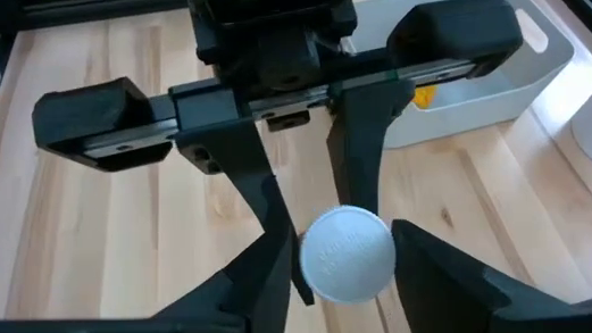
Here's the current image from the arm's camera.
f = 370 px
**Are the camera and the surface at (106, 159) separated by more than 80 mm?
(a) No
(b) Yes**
(b)

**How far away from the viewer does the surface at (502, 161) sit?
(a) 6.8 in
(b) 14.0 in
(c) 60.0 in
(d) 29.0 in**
(b)

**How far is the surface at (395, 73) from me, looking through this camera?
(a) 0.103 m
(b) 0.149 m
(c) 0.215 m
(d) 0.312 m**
(b)

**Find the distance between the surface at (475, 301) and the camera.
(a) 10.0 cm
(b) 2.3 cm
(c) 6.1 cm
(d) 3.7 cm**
(c)

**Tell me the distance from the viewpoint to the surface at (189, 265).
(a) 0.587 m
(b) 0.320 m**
(b)

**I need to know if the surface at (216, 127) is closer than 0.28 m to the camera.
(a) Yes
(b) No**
(a)

